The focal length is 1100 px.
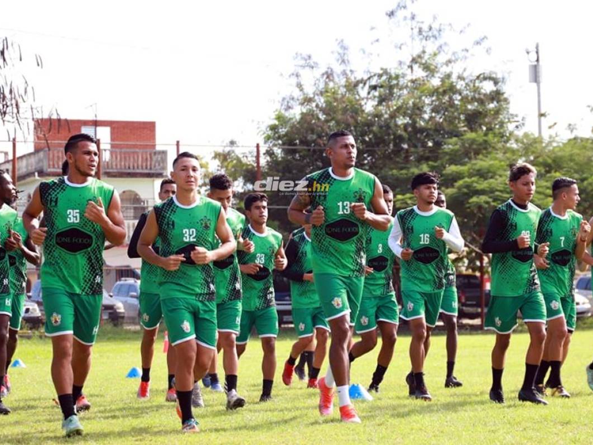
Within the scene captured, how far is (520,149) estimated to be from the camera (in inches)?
1412

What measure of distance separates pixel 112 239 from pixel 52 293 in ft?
2.20

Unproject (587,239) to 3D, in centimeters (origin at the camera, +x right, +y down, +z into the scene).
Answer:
(327, 19, 1233)

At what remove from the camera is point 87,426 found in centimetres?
965

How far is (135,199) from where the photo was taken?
43196 mm

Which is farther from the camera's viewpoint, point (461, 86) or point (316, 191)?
point (461, 86)

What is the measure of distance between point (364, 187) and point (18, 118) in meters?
11.5

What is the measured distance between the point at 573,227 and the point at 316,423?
14.0 feet

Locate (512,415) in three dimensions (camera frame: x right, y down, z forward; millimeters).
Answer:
(1941, 1731, 9847)

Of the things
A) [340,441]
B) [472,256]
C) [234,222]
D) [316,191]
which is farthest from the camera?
[472,256]

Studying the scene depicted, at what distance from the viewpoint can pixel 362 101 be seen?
3891 cm

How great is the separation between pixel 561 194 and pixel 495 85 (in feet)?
91.2

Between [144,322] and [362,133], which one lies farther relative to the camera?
[362,133]

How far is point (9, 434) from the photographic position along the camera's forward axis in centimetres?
925

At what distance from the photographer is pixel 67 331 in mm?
8974

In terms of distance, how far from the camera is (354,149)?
9776 mm

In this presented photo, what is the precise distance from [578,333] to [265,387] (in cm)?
2158

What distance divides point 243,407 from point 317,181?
2643 mm

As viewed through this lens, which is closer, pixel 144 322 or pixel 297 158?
pixel 144 322

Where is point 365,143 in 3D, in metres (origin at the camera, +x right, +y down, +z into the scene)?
(2.39, -2.74, 38.04)

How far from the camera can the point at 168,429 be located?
9.27 meters

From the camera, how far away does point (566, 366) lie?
59.5ft

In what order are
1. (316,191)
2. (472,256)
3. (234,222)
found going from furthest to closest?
1. (472,256)
2. (234,222)
3. (316,191)
